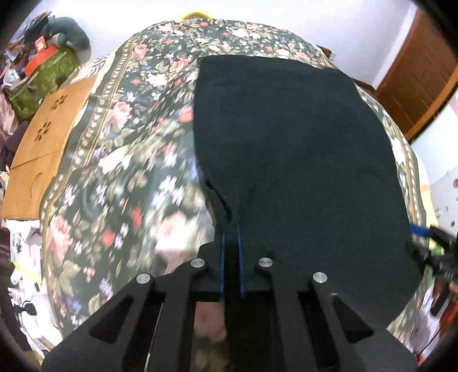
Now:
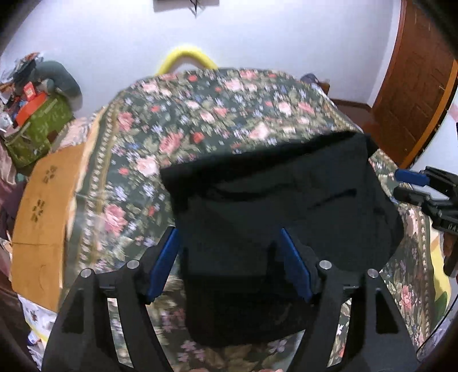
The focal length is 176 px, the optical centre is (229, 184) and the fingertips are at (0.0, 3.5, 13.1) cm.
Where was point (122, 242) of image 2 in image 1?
[123, 133]
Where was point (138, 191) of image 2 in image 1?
[147, 96]
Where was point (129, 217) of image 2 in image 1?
[135, 113]
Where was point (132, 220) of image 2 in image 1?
[137, 116]
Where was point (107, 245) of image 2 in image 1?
[108, 135]
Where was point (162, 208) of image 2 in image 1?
[168, 101]
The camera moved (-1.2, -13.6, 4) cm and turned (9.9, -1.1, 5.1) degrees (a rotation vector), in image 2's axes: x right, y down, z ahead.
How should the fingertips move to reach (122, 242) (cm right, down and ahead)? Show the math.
Match in image 1: (123, 133)
Lens distortion: too large to triangulate
Depth by eye ~ 26.3 cm
Right of the camera ~ -19.5 cm
Down from the camera ~ 10.5 cm
From the fingertips = (right, down, depth) - fingertips = (-19.5, 10.5, 26.3) - (0.0, 3.5, 13.1) = (-19.5, 7.0, 13.2) cm
Is that point where the fingertips would close? no
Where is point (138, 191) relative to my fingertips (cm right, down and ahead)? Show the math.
Match in image 1: (147, 96)
Lens distortion: too large to triangulate
Depth by eye ~ 31.8 cm
Right of the camera ~ -18.1 cm
Down from the camera ~ 1.4 cm
From the fingertips = (right, down, depth) - fingertips = (-18.1, 1.4, 31.8) - (0.0, 3.5, 13.1) = (-18.1, -2.1, 18.7) cm
Is that point where the fingertips would close? no
